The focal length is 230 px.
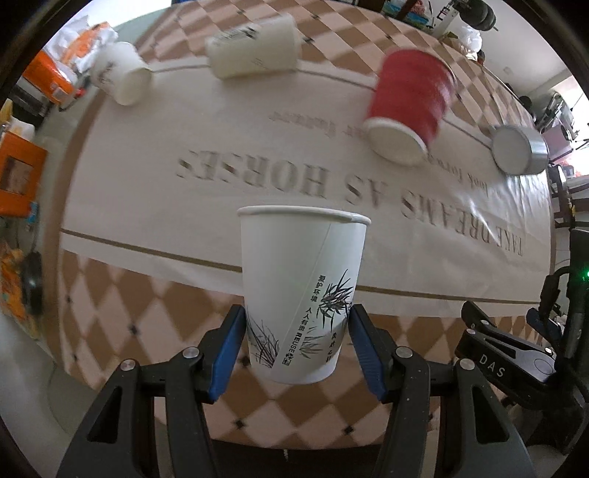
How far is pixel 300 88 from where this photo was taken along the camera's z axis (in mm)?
201

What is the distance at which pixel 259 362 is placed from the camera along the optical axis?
4.09 inches

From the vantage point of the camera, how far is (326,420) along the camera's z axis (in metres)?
0.189

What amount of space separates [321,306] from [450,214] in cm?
21.0

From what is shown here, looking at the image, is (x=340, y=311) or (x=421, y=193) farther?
(x=421, y=193)

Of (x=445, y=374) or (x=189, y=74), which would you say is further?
(x=189, y=74)

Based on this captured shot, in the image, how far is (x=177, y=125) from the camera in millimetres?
188

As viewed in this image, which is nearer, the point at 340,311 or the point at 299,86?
the point at 340,311

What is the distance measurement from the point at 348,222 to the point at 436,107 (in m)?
0.166

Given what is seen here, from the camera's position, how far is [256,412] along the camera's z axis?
184 millimetres

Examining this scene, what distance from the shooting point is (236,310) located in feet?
0.341

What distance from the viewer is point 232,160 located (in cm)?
19.2

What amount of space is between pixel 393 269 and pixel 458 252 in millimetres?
94

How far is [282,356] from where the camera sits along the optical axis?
0.321ft

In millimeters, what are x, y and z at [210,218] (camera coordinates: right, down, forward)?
(-76, -27, 189)

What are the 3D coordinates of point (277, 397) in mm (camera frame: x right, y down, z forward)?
(-18, 145, 187)

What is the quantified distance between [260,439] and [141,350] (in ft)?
0.526

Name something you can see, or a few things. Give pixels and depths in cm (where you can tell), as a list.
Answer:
- red ribbed cup (409, 103): 14.2 cm
- grey cup (519, 149)
